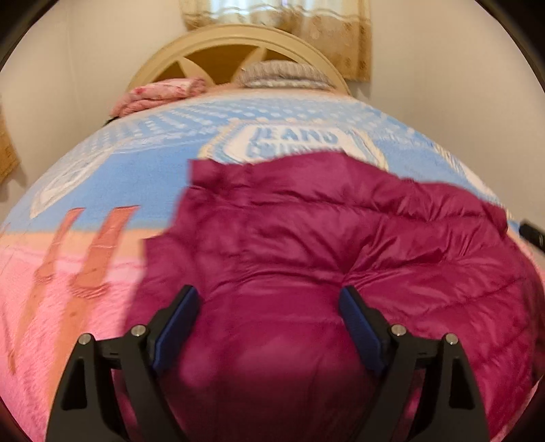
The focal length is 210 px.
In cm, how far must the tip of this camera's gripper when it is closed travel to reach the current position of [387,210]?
10.1

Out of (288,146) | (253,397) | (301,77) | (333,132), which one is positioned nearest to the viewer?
(253,397)

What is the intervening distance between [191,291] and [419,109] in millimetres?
1949

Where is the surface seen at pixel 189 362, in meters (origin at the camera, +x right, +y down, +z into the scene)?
(-0.034, 0.057, 0.074)

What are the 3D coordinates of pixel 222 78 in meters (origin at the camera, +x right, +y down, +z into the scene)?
(-0.317, -1.120, 1.189)

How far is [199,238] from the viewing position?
13.3 cm

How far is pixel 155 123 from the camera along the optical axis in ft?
1.75

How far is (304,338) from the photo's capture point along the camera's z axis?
0.274 ft

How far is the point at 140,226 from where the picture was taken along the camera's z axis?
0.20 m

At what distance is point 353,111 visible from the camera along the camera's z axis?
59.1 cm

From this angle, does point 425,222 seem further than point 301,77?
No

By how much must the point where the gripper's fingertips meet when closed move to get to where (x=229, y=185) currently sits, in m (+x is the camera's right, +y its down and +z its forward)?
(-0.028, -0.071, 0.025)

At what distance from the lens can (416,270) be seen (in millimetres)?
110

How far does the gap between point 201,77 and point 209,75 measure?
0.07m

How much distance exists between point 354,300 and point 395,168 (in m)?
0.30

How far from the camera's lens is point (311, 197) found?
133 mm

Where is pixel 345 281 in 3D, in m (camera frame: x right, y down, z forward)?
(0.045, 0.028, 0.113)

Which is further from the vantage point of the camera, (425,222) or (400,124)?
(400,124)

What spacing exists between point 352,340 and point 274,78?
134.0 centimetres

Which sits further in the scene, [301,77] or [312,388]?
[301,77]

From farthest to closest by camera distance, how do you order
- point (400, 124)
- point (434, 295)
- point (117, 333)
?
point (400, 124), point (117, 333), point (434, 295)

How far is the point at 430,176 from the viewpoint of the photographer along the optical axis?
11.18 inches

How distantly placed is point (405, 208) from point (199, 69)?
5.400 ft

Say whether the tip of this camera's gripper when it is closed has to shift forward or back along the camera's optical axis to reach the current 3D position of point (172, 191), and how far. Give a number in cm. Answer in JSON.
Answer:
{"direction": "forward", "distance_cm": 11.3}

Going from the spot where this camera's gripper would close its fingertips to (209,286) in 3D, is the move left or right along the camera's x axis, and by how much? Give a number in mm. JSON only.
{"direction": "left", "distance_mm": 32}

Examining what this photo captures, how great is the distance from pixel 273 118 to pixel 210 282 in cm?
48.3

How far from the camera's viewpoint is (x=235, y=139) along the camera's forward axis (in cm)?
35.7
